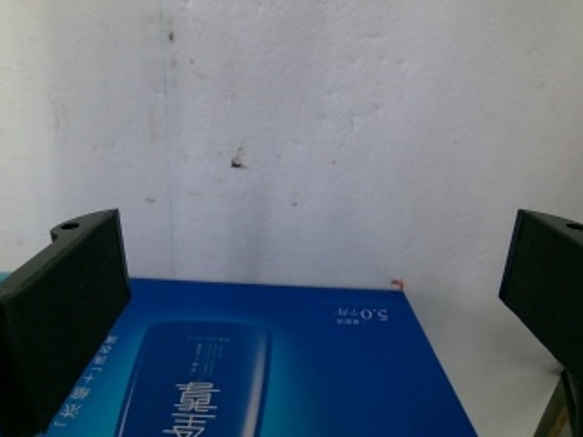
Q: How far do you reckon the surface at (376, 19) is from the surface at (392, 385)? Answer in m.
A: Roughly 0.185 m in a straight line.
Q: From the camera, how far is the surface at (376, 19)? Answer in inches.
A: It's about 8.1 in away.
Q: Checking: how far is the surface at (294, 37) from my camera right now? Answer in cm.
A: Maybe 20.7 cm.
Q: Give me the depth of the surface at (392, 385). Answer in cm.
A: I'd say 19.2 cm.
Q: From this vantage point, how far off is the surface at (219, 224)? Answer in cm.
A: About 24.7 cm from the camera.
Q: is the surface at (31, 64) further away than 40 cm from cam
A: no
